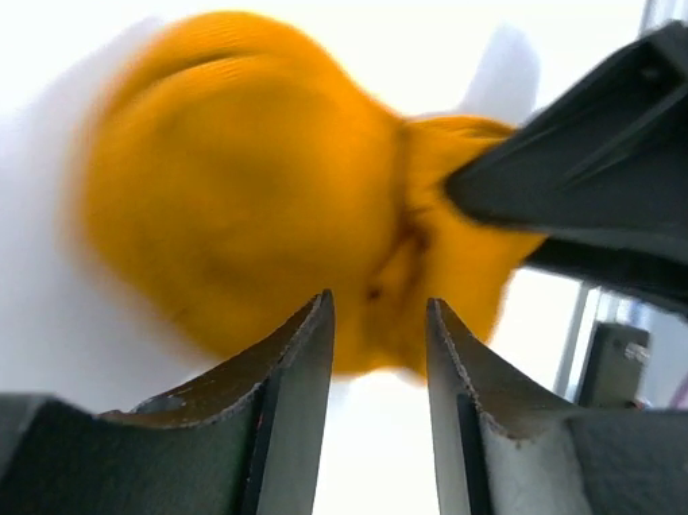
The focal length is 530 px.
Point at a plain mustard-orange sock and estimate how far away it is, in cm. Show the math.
Location: (247, 184)
Edge pixels: (94, 118), (499, 304)
Span in pixels = √((499 − 94)² + (304 − 118)²) = 446 px
Actual span ≈ 12.5 cm
Depth = focal length × actual span ÷ span in pixels = 530 × 12.5 ÷ 446 = 14.9 cm
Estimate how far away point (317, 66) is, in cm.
14.5
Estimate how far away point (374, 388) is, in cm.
19.3
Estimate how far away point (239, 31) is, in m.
0.12
